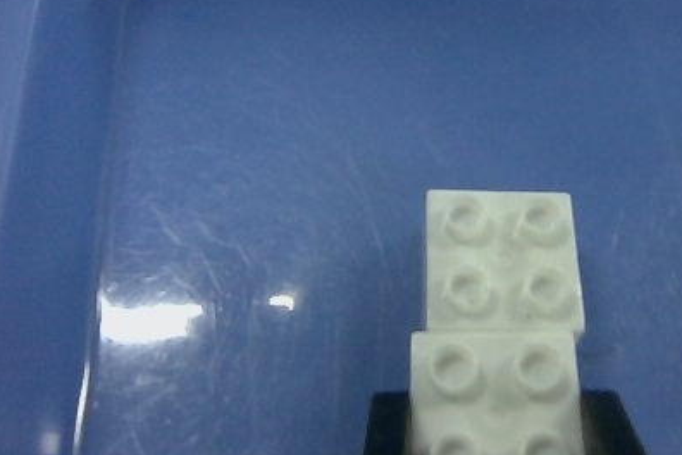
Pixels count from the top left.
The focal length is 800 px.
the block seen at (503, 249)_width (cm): 3.2
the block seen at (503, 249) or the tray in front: block
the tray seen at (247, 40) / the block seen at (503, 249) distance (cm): 9.8
